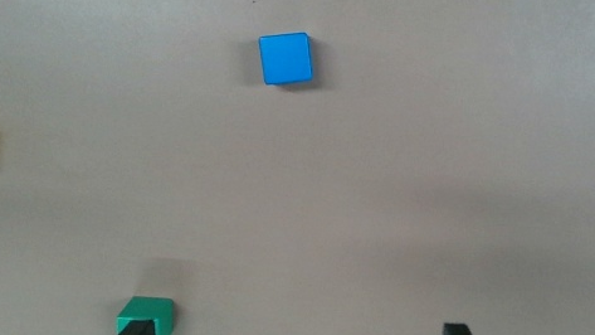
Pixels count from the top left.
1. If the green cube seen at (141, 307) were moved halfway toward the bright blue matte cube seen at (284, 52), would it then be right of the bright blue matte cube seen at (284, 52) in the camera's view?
no
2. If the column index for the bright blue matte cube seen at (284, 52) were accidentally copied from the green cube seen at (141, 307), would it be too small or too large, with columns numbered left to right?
too small
